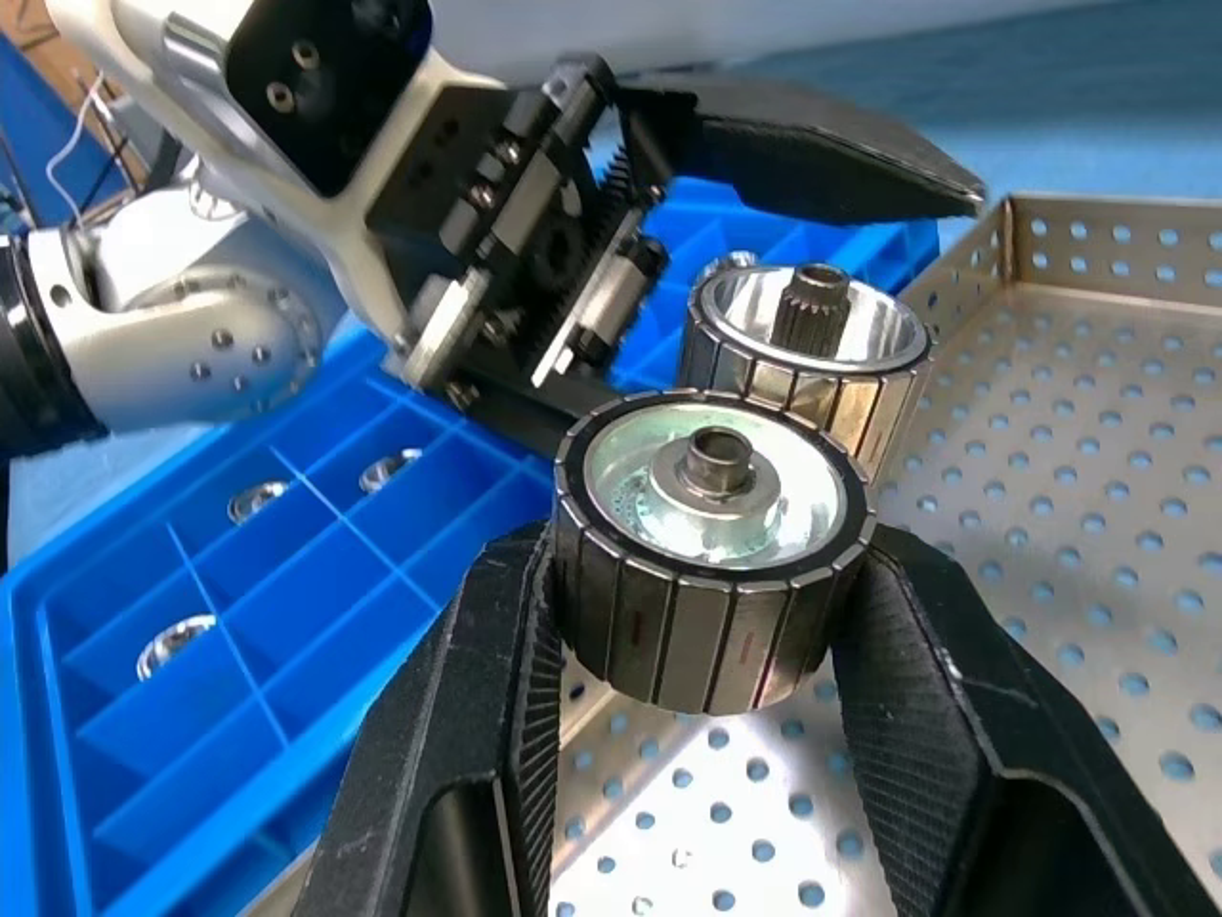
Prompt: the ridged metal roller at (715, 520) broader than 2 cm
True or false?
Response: true

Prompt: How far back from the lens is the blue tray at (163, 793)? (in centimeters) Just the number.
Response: 21.5

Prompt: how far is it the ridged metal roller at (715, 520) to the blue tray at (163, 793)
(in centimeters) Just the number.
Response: 21.3

